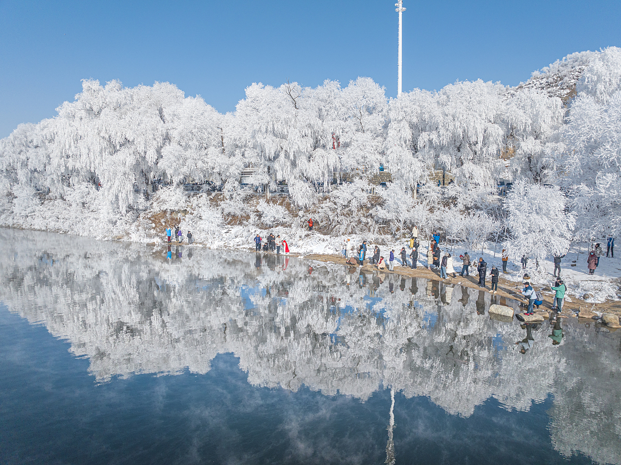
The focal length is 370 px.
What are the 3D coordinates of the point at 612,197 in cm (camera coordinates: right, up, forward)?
(1469, 168, 1797)

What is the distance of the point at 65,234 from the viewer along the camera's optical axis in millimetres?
42750

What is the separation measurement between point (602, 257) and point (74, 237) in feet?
155

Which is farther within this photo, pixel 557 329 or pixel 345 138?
pixel 345 138

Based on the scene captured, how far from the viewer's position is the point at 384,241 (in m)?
30.7

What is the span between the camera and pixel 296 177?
3744 cm

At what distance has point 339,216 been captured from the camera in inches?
1361

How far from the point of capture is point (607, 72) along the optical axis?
31078 millimetres

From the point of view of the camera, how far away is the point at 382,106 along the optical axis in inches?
1695

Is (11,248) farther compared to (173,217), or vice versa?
(173,217)

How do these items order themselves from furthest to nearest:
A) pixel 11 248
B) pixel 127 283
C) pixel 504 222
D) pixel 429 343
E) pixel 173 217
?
1. pixel 173 217
2. pixel 11 248
3. pixel 504 222
4. pixel 127 283
5. pixel 429 343

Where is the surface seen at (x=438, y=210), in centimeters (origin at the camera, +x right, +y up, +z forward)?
(1126, 198, 3256)

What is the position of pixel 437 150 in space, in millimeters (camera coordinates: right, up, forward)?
(11932, 7746, 34656)

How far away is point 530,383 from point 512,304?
723cm

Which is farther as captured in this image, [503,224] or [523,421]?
[503,224]

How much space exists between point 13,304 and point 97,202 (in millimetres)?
26889

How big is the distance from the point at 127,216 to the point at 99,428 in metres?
36.3

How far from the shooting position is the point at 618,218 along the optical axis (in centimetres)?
1761

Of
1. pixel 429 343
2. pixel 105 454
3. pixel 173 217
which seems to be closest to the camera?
pixel 105 454

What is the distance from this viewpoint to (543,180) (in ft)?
100.0

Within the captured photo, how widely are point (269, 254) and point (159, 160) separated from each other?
20639 mm

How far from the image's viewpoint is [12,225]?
5025 centimetres

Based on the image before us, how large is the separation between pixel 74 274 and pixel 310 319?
54.9ft
